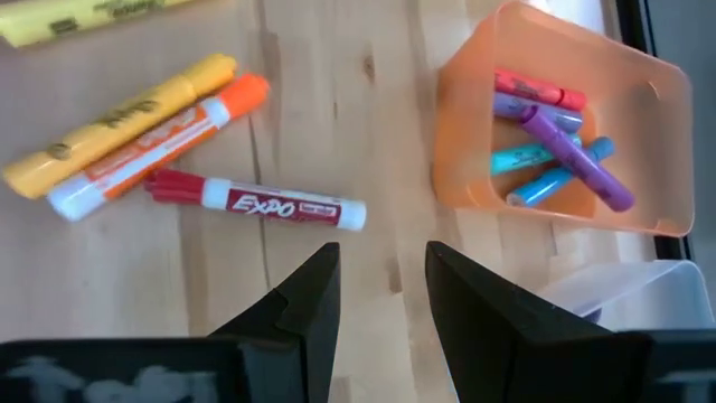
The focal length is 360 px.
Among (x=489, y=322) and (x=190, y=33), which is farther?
(x=190, y=33)

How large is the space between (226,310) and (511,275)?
20.6cm

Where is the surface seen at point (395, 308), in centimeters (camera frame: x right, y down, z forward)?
(2.6, 7.3, 24.1)

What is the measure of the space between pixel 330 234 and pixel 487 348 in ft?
0.532

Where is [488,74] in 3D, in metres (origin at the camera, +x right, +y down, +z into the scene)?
(0.076, -0.071, 0.207)

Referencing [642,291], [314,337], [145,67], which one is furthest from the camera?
[642,291]

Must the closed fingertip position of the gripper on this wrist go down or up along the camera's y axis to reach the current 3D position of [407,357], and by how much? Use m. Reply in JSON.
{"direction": "down", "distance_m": 0.087}

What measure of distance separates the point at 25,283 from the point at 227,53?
15.9 centimetres

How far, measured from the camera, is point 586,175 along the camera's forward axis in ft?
0.892

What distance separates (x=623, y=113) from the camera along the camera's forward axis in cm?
31.0

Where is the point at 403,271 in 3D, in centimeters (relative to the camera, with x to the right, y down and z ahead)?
(3.2, 4.9, 24.5)

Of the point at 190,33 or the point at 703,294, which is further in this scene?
the point at 703,294

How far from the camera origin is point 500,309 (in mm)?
68

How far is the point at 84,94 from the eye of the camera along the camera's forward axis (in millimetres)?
189

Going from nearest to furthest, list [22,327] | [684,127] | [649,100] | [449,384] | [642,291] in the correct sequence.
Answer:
[22,327] < [449,384] < [684,127] < [649,100] < [642,291]

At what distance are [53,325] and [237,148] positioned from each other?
126 millimetres

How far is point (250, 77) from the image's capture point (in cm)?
20.7

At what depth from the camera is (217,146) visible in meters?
0.211

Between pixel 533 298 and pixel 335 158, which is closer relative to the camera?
pixel 533 298

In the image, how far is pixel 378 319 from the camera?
9.27 inches

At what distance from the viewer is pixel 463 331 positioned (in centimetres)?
8.5

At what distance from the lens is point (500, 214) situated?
0.280 metres

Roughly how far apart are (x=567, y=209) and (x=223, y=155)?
273 mm

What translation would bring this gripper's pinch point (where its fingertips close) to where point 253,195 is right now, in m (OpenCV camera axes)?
(-0.067, -0.020, 0.090)

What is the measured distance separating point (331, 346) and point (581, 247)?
0.293 meters

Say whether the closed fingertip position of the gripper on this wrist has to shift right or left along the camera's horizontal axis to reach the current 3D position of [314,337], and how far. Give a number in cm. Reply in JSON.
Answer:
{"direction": "left", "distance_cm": 1.9}

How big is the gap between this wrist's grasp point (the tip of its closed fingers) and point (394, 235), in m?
0.137
